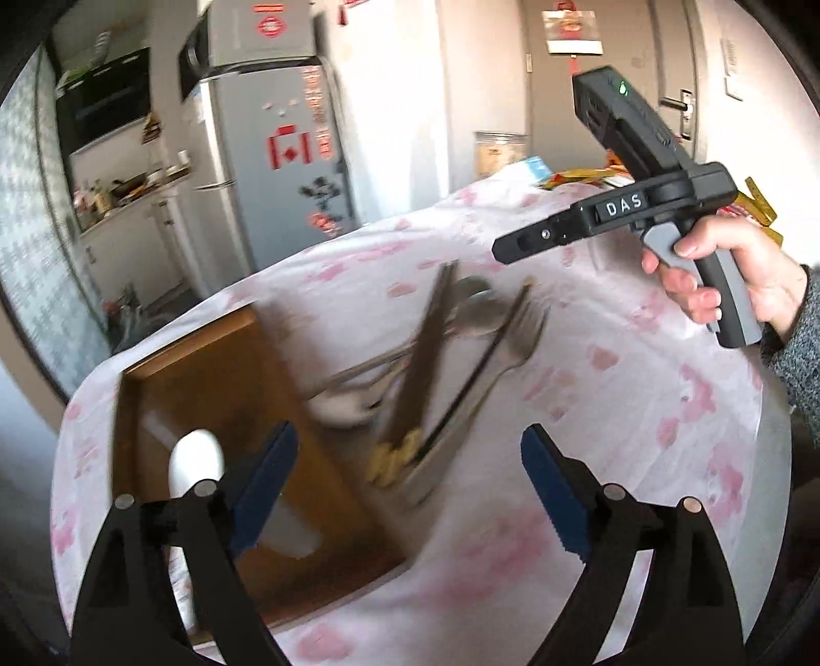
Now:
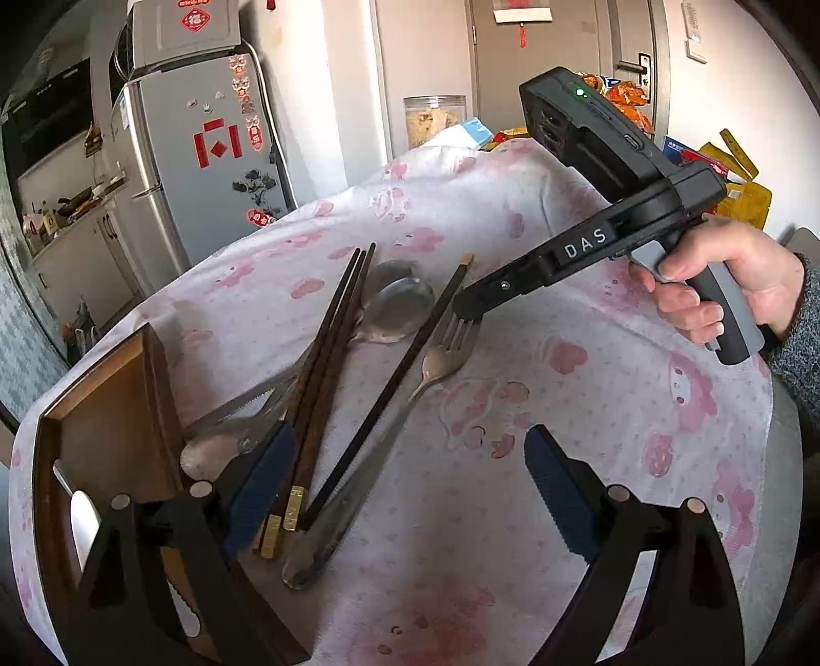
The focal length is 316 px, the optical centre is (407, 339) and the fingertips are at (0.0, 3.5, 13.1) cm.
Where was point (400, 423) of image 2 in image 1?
[486, 392]
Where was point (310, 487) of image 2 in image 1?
[422, 434]
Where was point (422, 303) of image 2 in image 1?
[500, 310]
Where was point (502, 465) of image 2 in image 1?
[559, 425]
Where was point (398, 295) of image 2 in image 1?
[484, 302]
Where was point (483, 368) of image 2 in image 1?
[544, 361]
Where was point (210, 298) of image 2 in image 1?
[308, 288]
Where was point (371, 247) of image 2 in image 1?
[455, 262]
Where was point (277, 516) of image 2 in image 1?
[395, 453]
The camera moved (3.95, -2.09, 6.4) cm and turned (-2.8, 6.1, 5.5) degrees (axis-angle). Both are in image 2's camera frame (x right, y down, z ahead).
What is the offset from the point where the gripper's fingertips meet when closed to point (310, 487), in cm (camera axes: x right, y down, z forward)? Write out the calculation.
In image 1: (422, 434)
Lens distortion: too large to triangulate
Estimated depth ≈ 13.6 cm
Right of the camera ≈ -4.7 cm
Down from the camera ≈ 7.2 cm
From the fingertips = (right, down, depth) - fingertips = (-4.7, 7.2, 13.6) - (0.0, 3.5, 13.1) = (-4.7, 3.7, 0.5) cm
Between the fingers? no
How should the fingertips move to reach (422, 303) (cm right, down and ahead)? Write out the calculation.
In image 1: (500, 310)
Lens distortion: too large to triangulate
Estimated depth ≈ 20.4 cm
Right of the camera = (x - centre x) × depth / focal length = (422 - 407) × 20.4 / 316 = 1.0 cm
Down from the camera = (y - centre y) × depth / focal length = (303 - 339) × 20.4 / 316 = -2.3 cm
From the fingertips = (right, down, depth) - fingertips = (1.0, -2.3, 20.4) - (0.0, 3.5, 13.1) = (1.0, -5.8, 7.3) cm
Between the fingers? no
